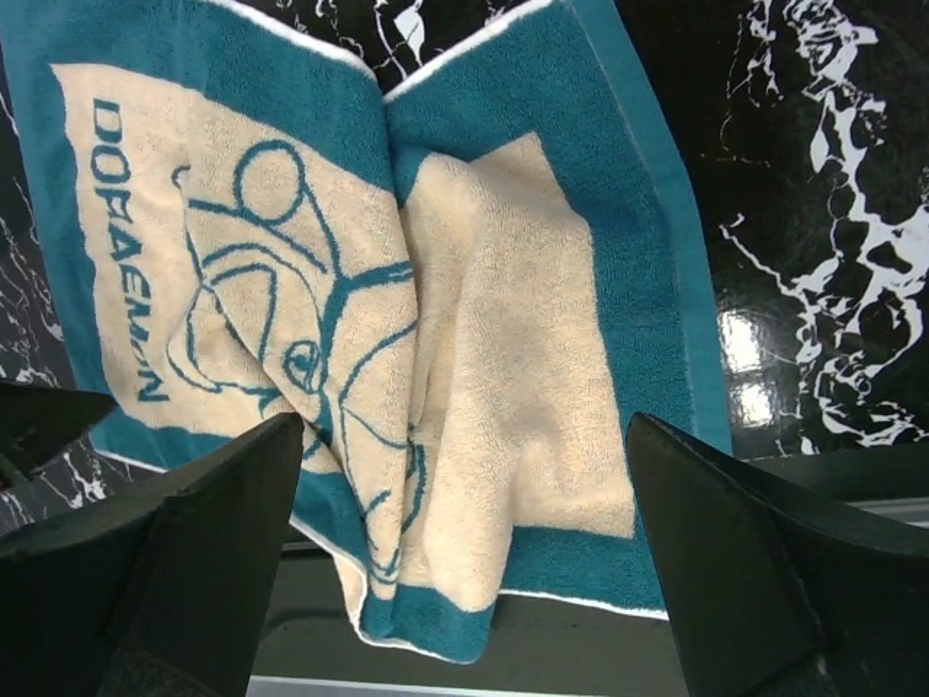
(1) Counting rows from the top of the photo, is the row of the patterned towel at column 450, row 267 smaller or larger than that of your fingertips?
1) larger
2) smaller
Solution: 2) smaller
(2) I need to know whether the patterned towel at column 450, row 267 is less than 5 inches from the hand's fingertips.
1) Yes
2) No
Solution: 2) No
